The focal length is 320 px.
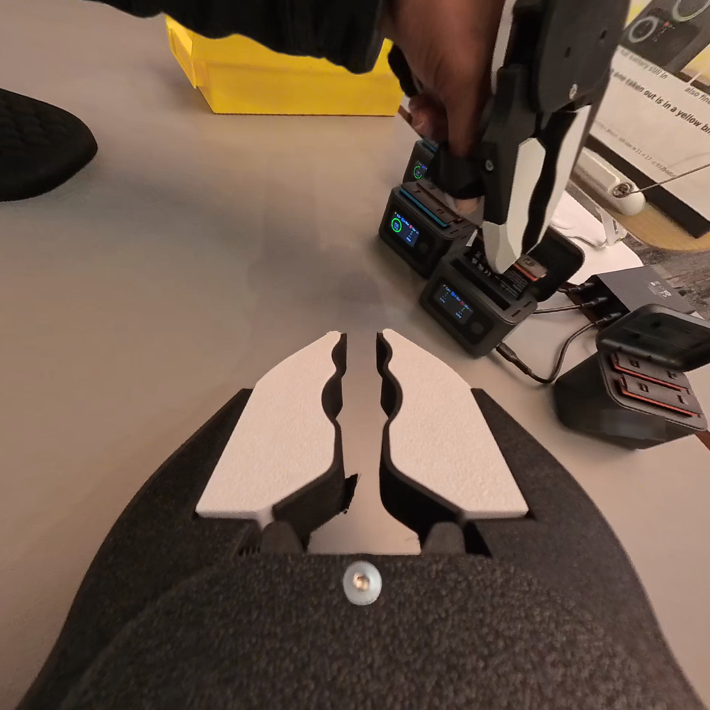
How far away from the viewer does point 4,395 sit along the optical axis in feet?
0.588

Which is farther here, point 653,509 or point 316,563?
point 653,509

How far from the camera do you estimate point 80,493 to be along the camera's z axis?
0.163 meters

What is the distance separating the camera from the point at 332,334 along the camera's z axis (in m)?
0.122

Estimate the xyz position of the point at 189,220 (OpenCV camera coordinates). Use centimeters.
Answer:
(-14.2, -11.6, 28.2)

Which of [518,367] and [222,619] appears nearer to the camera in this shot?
[222,619]

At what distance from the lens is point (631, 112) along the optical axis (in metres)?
0.257

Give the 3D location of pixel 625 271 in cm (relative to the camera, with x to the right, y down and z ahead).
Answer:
(29.2, -9.0, 34.2)

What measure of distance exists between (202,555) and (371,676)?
3.3cm

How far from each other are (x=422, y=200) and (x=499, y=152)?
12.8 centimetres

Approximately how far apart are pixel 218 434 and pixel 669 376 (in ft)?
0.951

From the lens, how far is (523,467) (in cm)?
7.1

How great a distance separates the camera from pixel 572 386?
24.4cm

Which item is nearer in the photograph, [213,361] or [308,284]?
[213,361]

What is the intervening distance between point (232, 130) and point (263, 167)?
75 mm

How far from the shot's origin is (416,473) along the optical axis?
0.230 ft

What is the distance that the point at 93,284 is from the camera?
0.228 metres

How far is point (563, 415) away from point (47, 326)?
359 mm

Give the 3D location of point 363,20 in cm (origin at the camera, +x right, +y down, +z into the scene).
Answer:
(0.4, -17.1, 16.6)

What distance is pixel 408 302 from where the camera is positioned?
0.932 ft

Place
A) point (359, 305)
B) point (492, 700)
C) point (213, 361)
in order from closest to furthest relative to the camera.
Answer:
point (492, 700), point (213, 361), point (359, 305)

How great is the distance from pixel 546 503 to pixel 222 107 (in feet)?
1.600

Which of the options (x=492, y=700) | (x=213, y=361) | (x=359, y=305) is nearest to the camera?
(x=492, y=700)
